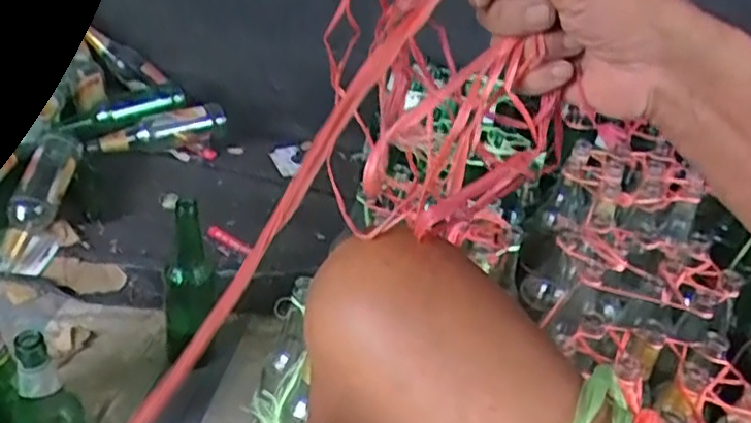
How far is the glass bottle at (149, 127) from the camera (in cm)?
146.3
